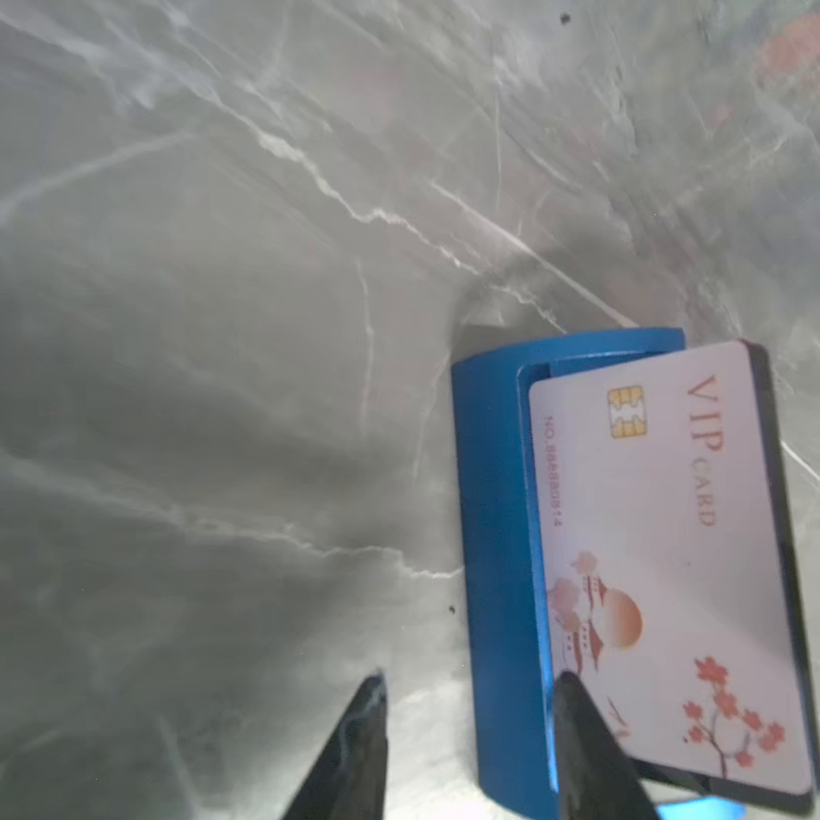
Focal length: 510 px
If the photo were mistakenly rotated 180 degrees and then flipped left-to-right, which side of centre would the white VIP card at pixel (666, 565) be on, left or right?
Right.

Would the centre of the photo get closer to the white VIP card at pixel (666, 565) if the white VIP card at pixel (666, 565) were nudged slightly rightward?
No.

